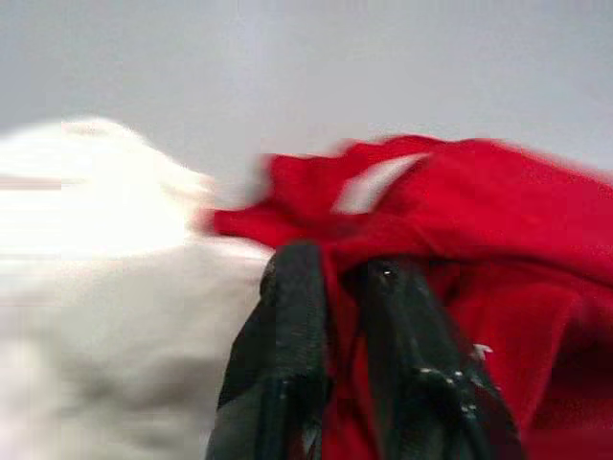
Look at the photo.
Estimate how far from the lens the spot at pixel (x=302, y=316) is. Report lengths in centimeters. Roughly 7cm from the viewpoint.
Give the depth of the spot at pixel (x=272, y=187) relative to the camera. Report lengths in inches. 10in or so.
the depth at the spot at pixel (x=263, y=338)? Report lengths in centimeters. Estimated at 6cm.
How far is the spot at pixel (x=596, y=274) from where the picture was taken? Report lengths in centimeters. Roughly 10cm from the viewpoint.
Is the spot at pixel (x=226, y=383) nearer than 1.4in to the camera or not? no
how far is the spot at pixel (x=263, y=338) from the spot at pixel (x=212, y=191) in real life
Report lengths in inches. I get 8in.
